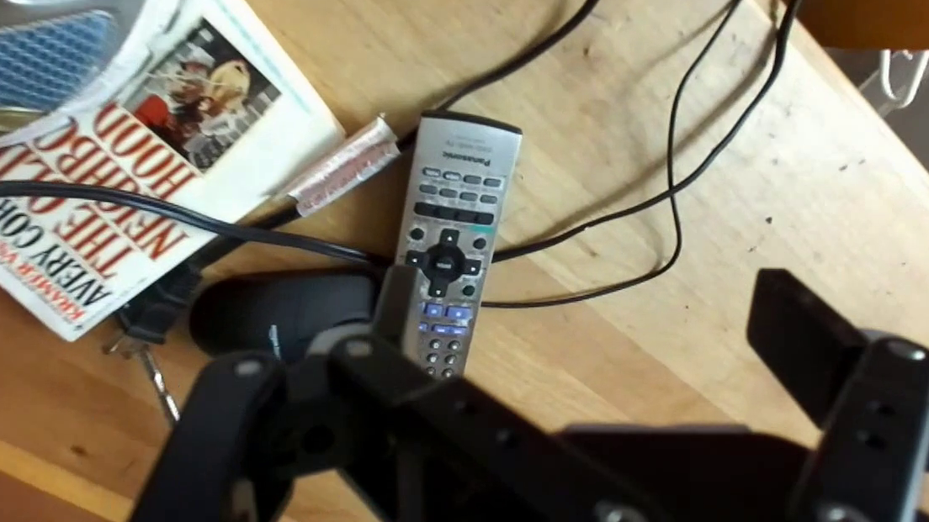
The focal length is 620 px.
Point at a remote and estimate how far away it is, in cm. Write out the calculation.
Pixel: (466, 149)
Endpoints: (401, 232), (491, 254)
Size in the image = √((491 - 401)² + (254 - 232)²) = 93 px
Actual size ≈ 4.8 cm
Distance = focal length · actual size / size in the image = 620 · 4.8 / 93 = 32.0 cm
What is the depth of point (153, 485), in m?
0.082
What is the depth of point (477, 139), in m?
0.298
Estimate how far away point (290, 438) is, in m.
0.111
